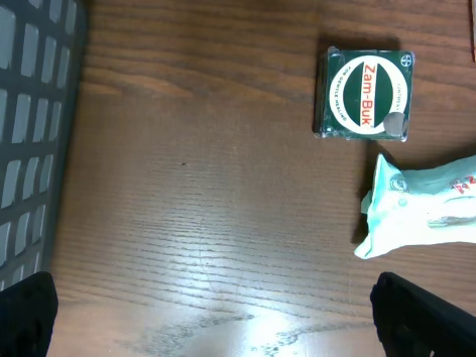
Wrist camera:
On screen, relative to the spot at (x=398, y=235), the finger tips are lower.
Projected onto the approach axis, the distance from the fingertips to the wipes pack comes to 0.123 m.
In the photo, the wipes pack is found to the right of the gripper.
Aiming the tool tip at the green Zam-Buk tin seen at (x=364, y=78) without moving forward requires 0.109 m right and 0.033 m up.
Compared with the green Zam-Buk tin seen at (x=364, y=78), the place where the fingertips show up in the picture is lower.
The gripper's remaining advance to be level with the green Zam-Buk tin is 0.167 m.
